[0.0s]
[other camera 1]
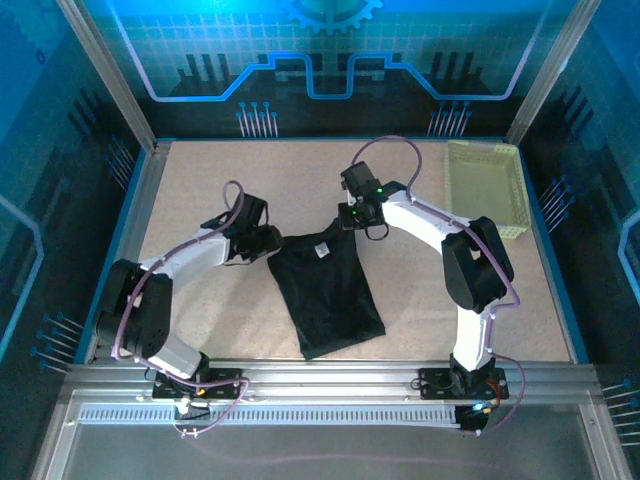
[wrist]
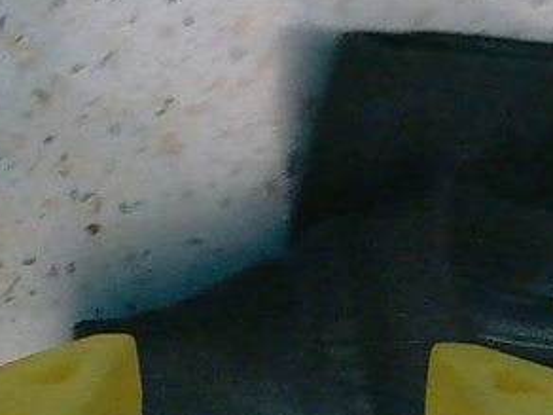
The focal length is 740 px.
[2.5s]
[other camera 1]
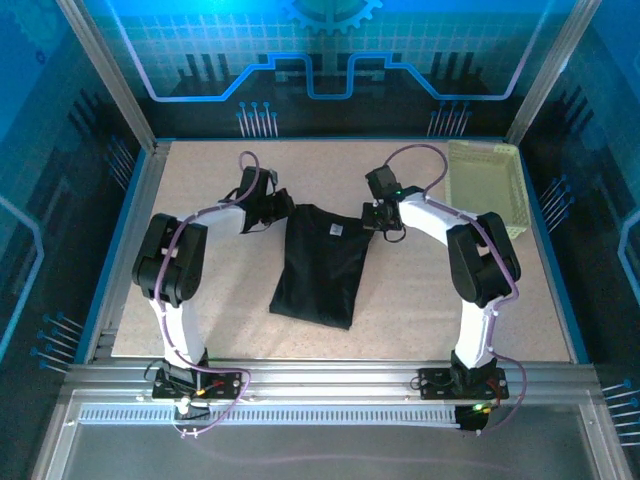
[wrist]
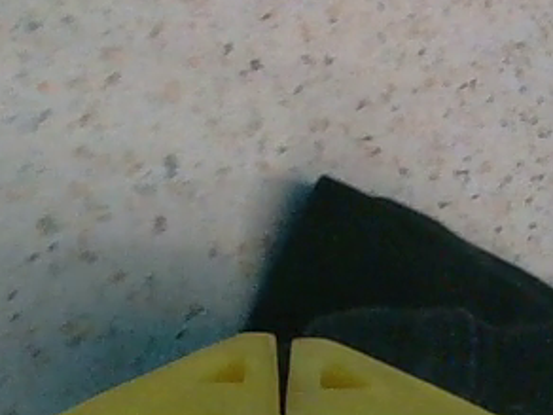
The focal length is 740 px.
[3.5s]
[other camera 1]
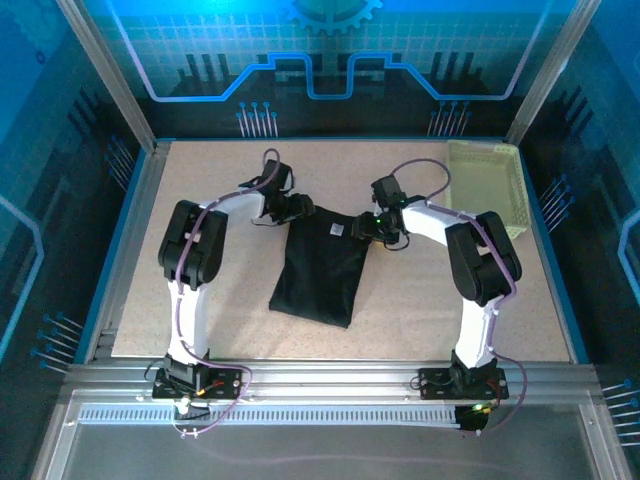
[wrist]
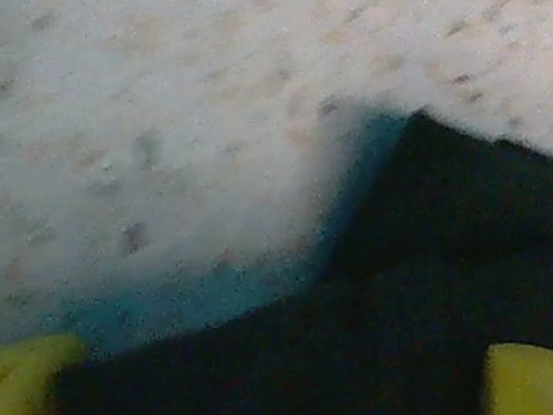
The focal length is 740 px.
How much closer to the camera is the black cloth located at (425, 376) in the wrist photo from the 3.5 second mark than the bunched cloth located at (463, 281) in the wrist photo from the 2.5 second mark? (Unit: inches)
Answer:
3.3 inches
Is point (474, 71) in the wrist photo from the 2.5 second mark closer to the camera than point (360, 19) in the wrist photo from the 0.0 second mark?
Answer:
No
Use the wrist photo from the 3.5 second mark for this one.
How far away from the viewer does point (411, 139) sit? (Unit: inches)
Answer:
4.5 inches
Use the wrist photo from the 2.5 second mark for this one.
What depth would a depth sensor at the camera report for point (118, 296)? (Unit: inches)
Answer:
5.6 inches
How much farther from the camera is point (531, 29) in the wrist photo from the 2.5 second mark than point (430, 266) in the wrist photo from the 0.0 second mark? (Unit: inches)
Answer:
3.2 inches
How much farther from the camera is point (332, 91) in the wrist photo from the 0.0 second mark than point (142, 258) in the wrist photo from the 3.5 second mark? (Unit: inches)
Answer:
1.9 inches
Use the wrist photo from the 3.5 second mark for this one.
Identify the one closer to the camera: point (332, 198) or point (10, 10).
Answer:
Point (10, 10)
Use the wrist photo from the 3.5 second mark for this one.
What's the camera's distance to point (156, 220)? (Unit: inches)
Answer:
3.9 inches
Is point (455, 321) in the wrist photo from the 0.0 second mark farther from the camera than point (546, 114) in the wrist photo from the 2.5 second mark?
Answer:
No
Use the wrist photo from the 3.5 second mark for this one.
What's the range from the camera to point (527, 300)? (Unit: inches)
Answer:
4.4 inches
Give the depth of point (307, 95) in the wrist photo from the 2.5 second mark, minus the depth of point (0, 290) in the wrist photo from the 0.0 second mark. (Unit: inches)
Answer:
1.2 inches
